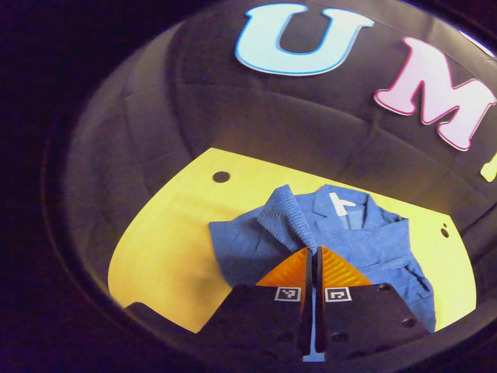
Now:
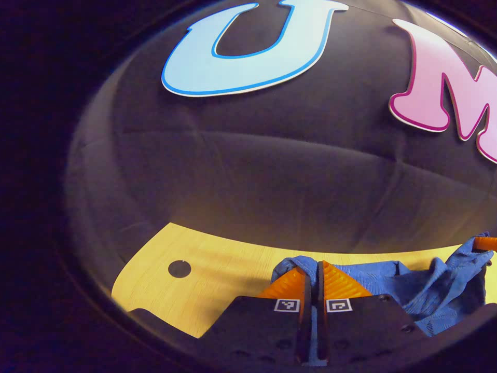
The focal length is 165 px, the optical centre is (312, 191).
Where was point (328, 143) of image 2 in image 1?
[336, 110]
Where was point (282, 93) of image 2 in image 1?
[316, 79]
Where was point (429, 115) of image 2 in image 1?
[400, 104]
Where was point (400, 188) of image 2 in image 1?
[374, 141]
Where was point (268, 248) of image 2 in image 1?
[284, 167]
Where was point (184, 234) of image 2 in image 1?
[225, 155]
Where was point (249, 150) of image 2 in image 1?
[291, 106]
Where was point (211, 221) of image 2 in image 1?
[250, 148]
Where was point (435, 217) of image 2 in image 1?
[398, 168]
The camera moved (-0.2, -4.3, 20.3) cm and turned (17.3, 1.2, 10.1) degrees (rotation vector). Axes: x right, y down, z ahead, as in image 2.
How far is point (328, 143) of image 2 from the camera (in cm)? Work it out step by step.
In image 1: (336, 110)
Lens distortion: too large to triangulate
Estimated depth ≈ 22.0 cm
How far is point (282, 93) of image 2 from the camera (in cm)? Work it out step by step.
In image 1: (316, 79)
Lens distortion: too large to triangulate
Estimated depth ≈ 18.6 cm
